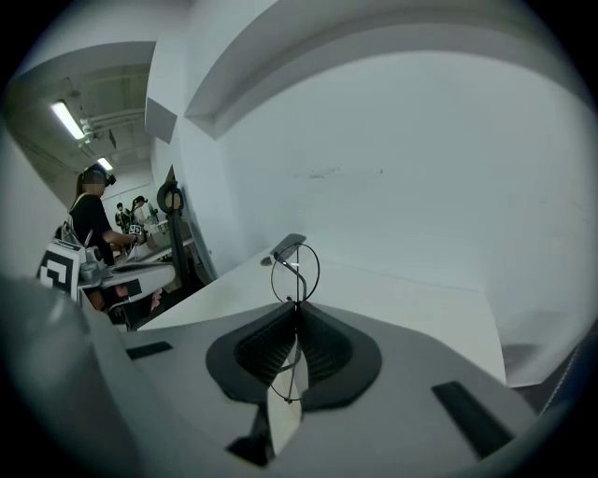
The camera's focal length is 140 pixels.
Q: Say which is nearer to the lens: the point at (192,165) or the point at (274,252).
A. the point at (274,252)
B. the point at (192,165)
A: A. the point at (274,252)
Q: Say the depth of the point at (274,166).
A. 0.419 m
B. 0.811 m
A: A. 0.419 m
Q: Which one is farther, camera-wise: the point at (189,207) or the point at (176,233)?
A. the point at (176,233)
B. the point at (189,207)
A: B. the point at (189,207)
